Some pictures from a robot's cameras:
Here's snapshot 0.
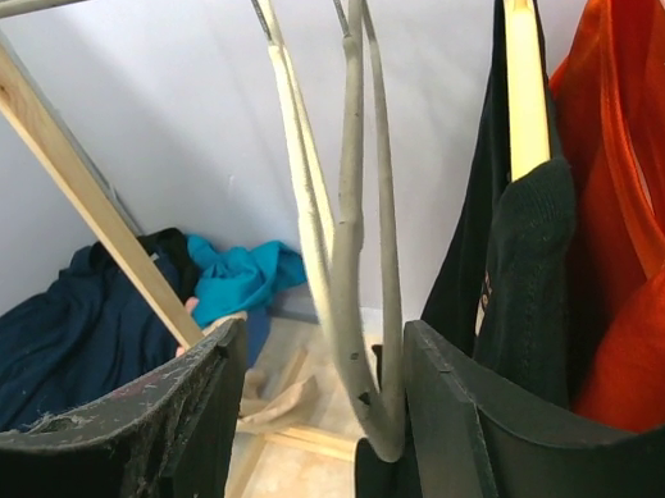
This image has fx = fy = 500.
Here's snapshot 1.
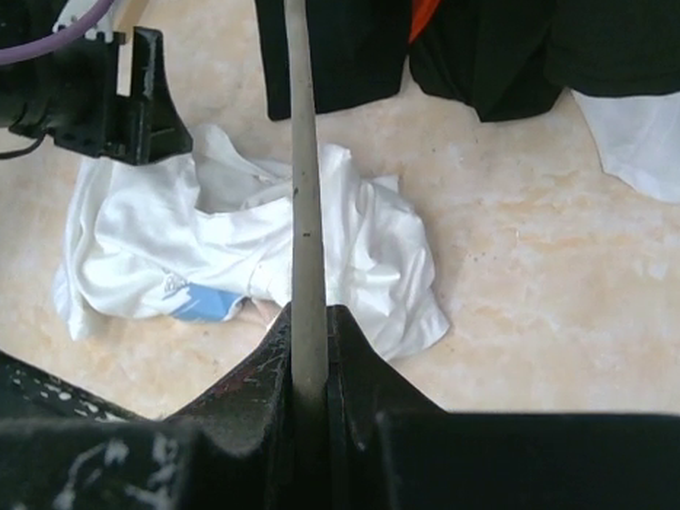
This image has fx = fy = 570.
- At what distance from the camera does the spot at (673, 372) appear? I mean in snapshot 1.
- 16.0 in from the camera.
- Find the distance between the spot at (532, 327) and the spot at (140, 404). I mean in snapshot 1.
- My estimate is 13.5 in.
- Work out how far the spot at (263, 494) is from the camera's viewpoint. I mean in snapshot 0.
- It's about 24.5 in away.
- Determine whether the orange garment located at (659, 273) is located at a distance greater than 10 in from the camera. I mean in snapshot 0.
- No.
